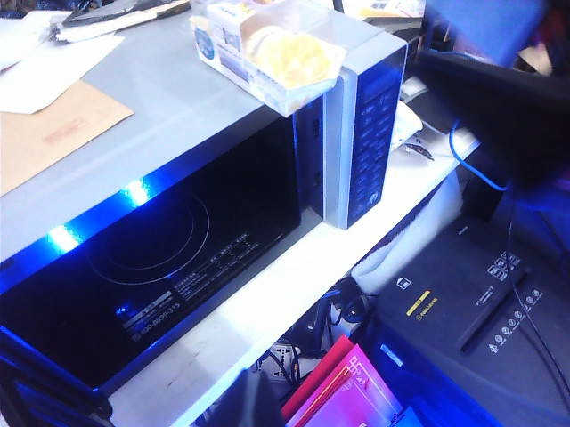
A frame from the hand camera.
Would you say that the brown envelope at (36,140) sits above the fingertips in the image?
Yes.
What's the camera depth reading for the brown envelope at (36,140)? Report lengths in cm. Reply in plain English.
It's roughly 32.7 centimeters from the lens.
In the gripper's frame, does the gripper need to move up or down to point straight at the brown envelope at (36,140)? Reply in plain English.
Shift down.
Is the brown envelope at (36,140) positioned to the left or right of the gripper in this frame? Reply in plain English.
From what I can see, left.
